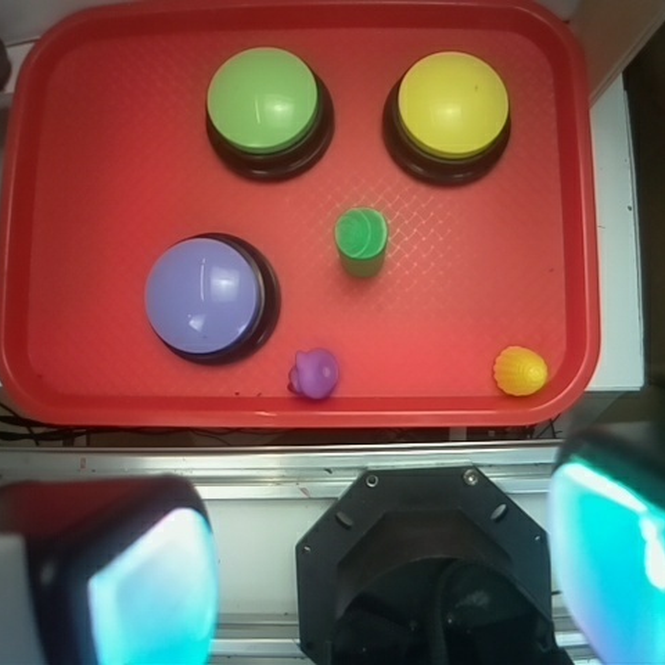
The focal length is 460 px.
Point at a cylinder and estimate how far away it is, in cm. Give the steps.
Location: (362, 241)
Opposite edges: (335, 243), (387, 243)
Span in the image = 387 - 335 = 52 px
Actual span ≈ 2.8 cm
Distance from the camera = focal length * actual span / span in the image = 460 * 2.8 / 52 = 24.8 cm
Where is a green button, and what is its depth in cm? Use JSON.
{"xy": [265, 104], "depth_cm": 27.9}
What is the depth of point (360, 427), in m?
0.29
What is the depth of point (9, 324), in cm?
28.3
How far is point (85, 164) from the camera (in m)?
0.31
